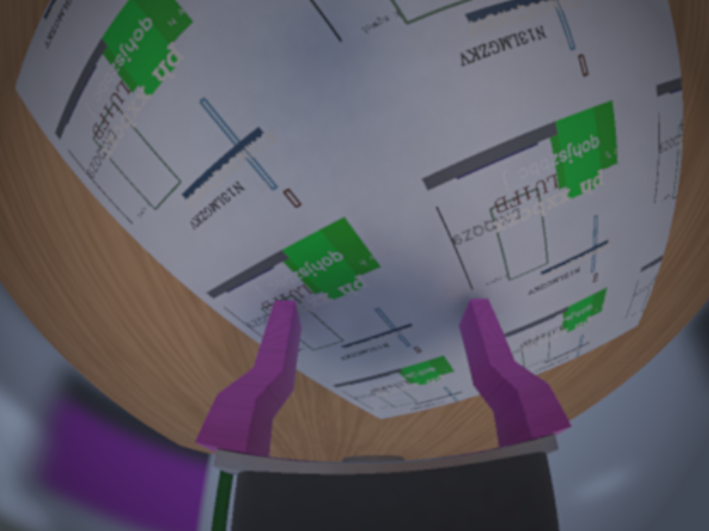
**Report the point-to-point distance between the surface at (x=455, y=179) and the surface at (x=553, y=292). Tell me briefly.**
~7.6 centimetres

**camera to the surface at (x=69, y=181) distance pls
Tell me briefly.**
It's about 6.9 centimetres away.

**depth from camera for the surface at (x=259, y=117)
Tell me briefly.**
Its depth is about 6.3 centimetres.

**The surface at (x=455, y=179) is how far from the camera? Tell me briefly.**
That's 7.4 centimetres.

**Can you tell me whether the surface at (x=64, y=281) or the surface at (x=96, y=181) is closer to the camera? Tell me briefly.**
The surface at (x=96, y=181) is closer.

